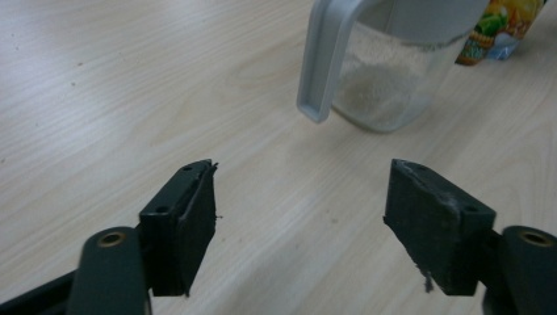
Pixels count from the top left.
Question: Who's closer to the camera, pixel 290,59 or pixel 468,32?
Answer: pixel 468,32

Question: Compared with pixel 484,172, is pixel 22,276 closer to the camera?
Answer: yes

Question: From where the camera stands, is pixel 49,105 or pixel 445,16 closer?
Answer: pixel 445,16

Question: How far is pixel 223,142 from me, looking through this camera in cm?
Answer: around 18.9 cm

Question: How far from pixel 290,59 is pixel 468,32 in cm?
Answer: around 13.5 cm

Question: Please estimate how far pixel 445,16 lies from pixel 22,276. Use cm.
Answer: around 24.1 cm

